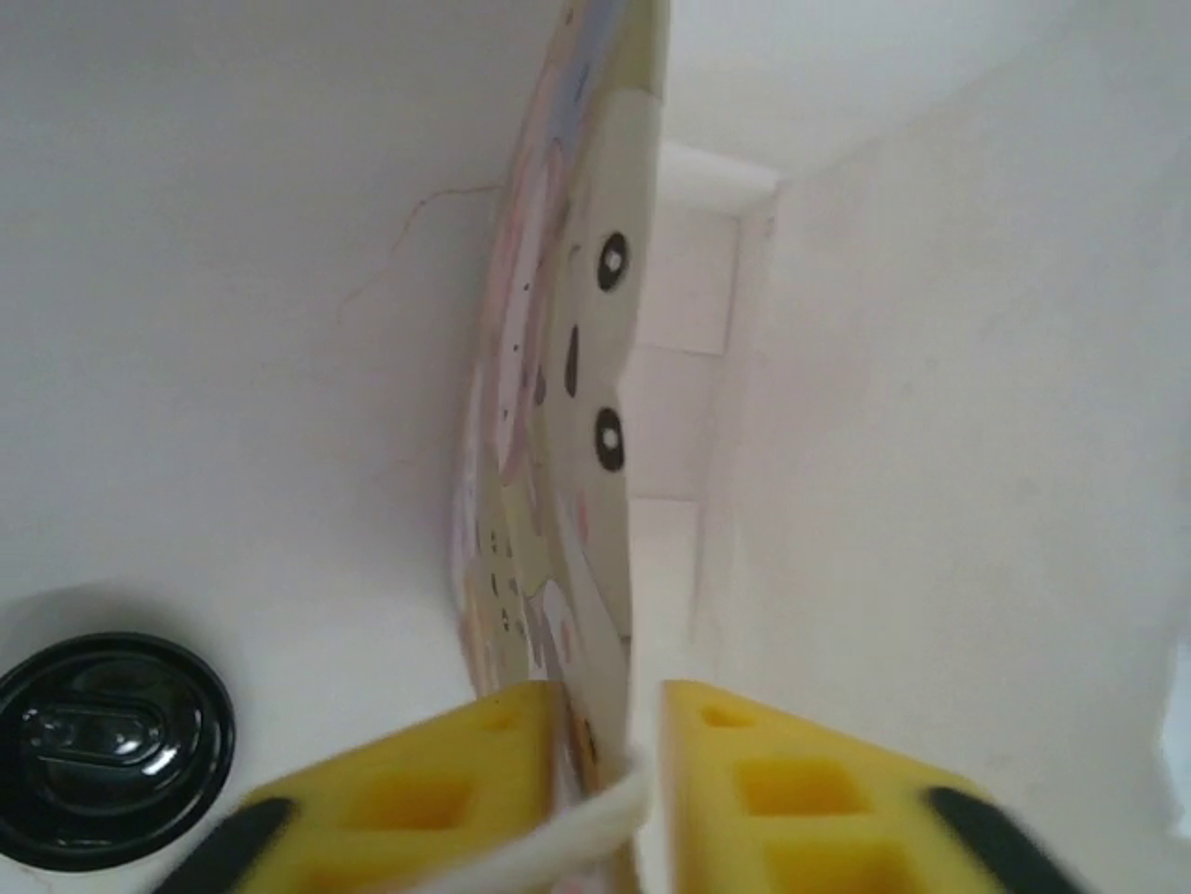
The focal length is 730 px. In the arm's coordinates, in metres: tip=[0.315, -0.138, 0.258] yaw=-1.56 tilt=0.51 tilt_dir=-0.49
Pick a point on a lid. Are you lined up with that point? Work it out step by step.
Lid: pixel (118, 727)
Where the gripper would land: (465, 523)
Offset right in the image: about -0.137 m
Offset up in the image: about -0.075 m
Image right, in the arm's axes = (cos(yaw), sin(yaw)) = (cos(-1.56), sin(-1.56)) = (0.011, -1.000)
Image up, in the arm's axes = (-sin(yaw), cos(yaw)) = (1.000, 0.011)
Move = offset right * image right + offset up * image up = -0.137 * (0.011, -1.000) + (-0.075) * (1.000, 0.011) = (-0.077, 0.136) m
New position = tip + move = (0.315, -0.138) + (-0.077, 0.136) = (0.238, -0.002) m
Distance to move = sqrt((-0.077)^2 + 0.136^2) = 0.156 m
Lined up (within 0.02 m)? 0.156 >= 0.02, so no
